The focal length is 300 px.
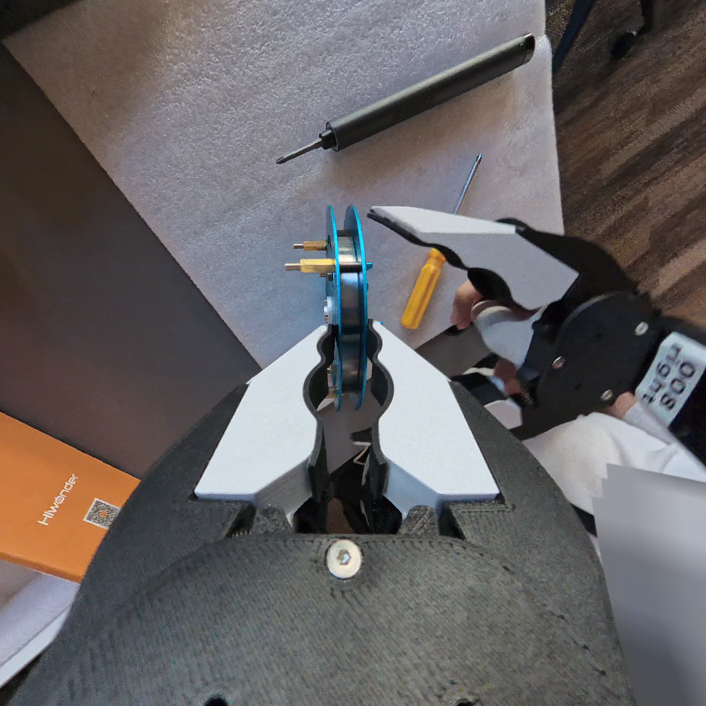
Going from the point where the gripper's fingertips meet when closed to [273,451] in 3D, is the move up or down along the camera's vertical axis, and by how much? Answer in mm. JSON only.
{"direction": "down", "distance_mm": 39}

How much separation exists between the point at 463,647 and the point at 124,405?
26.4 centimetres

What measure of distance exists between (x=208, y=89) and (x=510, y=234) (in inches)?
7.36

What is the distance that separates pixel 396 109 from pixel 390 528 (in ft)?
1.26

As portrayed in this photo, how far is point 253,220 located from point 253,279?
0.131 feet

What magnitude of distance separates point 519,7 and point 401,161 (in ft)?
0.41

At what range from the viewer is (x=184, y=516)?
6.0 cm

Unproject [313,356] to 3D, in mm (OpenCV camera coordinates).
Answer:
(-14, 1, 108)

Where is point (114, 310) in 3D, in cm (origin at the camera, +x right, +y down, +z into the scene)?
(-16.1, -2.9, 20.0)

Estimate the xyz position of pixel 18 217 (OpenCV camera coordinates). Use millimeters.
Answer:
(-190, -77, 168)

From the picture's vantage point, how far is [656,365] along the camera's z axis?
15.0 cm

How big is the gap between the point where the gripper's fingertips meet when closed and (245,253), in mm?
110

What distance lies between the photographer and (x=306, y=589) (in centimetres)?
4.7

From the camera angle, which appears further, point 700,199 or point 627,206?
point 700,199

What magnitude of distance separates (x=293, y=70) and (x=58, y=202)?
15.8cm

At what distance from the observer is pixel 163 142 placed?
6.85 inches

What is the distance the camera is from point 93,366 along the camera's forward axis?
0.21 meters

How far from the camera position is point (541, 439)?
29.7cm

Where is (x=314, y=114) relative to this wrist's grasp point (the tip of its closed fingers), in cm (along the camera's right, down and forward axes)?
(-2.4, -13.9, 3.7)

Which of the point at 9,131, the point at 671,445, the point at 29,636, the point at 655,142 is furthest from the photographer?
the point at 655,142

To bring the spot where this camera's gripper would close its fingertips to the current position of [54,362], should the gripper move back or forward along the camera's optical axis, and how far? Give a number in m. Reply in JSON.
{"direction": "forward", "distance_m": 0.048}

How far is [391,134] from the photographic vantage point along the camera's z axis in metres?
0.21

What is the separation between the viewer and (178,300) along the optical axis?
20.9 cm

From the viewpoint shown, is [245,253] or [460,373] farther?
[460,373]

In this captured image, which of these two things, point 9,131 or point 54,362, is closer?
point 9,131

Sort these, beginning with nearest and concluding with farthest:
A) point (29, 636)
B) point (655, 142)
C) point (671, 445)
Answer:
1. point (29, 636)
2. point (671, 445)
3. point (655, 142)

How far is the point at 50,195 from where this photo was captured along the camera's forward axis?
169mm
